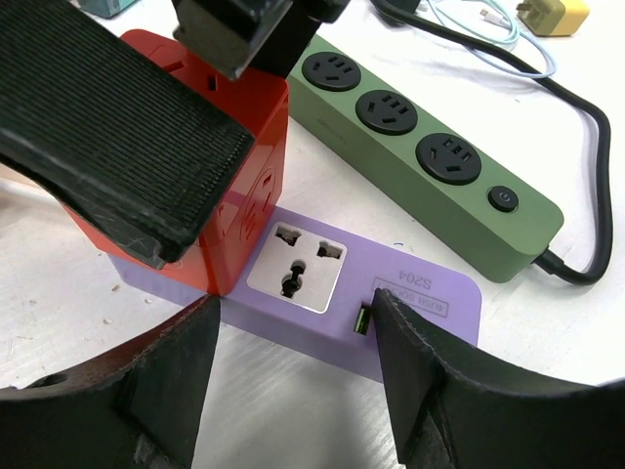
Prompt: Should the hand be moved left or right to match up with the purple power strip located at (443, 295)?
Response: Right

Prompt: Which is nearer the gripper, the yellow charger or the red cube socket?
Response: The red cube socket

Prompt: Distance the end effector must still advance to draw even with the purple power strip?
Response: 0.7 cm

